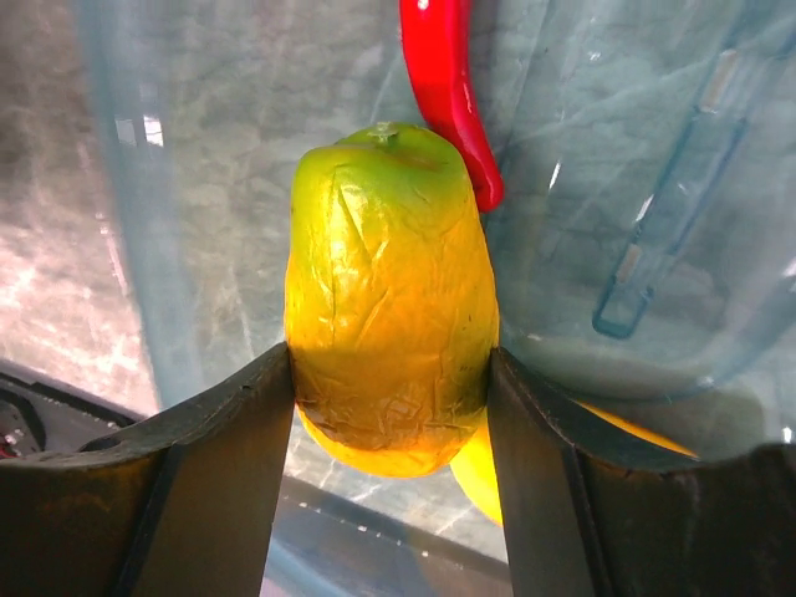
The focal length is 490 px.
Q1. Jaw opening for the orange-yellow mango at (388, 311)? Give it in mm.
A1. Roughly 57 mm.

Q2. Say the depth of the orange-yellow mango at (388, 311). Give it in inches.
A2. Roughly 4.6 in.

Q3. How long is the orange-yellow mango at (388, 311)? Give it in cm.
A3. Roughly 9.7 cm.

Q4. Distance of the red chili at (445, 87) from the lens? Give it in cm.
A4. Roughly 13.2 cm.

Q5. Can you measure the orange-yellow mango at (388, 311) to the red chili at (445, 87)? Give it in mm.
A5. Roughly 64 mm.

